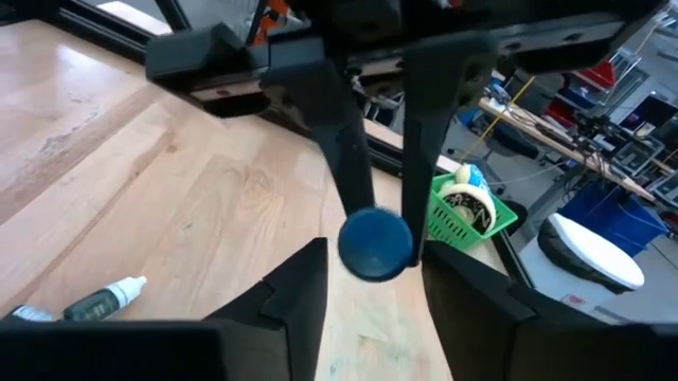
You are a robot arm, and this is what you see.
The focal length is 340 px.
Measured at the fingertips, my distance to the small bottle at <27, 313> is 21.0 cm.
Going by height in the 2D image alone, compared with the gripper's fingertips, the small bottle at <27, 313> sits lower.
